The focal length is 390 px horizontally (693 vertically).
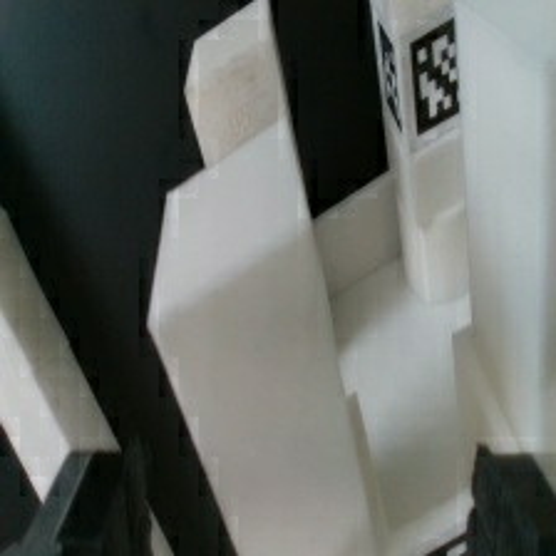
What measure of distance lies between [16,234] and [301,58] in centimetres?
15.2

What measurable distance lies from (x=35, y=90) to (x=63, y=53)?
1.8 cm

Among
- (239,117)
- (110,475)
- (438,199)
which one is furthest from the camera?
(438,199)

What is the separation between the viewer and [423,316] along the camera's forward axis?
202 mm

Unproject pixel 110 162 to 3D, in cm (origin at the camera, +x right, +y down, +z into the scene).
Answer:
(-8.5, -3.1, 19.5)

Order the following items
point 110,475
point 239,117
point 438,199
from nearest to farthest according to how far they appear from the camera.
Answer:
point 110,475 → point 239,117 → point 438,199

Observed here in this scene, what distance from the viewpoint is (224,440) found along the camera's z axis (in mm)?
95

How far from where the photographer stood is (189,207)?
0.333 ft

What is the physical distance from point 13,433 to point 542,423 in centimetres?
20.2

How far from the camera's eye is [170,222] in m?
0.101

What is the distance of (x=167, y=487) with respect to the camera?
20.6 centimetres

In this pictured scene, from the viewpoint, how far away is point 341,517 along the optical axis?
0.358 feet

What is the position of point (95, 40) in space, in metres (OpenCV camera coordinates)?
(-0.091, -0.064, 0.191)

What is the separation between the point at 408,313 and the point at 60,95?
0.186 meters

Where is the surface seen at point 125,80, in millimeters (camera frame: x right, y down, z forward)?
(-77, -53, 193)

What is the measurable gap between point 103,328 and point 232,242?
0.139m

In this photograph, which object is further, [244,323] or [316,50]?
[316,50]

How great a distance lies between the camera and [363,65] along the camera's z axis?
0.622ft

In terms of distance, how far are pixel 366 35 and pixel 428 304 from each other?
8.2cm

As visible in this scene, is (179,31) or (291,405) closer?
(291,405)

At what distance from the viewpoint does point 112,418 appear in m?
0.204

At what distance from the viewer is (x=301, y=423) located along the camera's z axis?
98 millimetres
